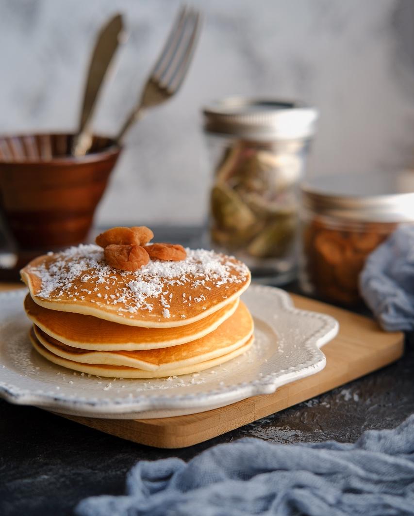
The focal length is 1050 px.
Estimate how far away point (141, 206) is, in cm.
93.3
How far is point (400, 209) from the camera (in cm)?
67.5
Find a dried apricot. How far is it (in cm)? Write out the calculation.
Position in the image: (124, 236)
Edges: (95, 239), (153, 233)
Apparent size = sqrt((153 - 95)**2 + (239 - 233)**2) = 58 px
True size ~ 3.2 cm
Depth = focal length * true size / apparent size = 1050 * 3.2 / 58 = 57.9 cm
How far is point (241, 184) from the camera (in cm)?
72.1
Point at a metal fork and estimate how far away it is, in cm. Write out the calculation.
Position in the image: (168, 65)
Edges: (120, 142), (198, 12)
Apparent size = sqrt((198 - 120)**2 + (142 - 12)**2) = 152 px
True size ~ 10.8 cm
Depth = focal length * true size / apparent size = 1050 * 10.8 / 152 = 74.6 cm
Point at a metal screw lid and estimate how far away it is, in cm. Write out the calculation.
Position in the image: (260, 119)
Edges: (204, 115), (315, 121)
Apparent size = sqrt((315 - 204)**2 + (121 - 115)**2) = 111 px
True size ~ 7.7 cm
Depth = focal length * true size / apparent size = 1050 * 7.7 / 111 = 72.8 cm
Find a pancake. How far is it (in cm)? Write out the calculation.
Position in the image: (137, 288)
Edges: (22, 279), (245, 288)
Apparent size = sqrt((245 - 22)**2 + (288 - 279)**2) = 223 px
True size ~ 11.8 cm
Depth = focal length * true size / apparent size = 1050 * 11.8 / 223 = 55.6 cm
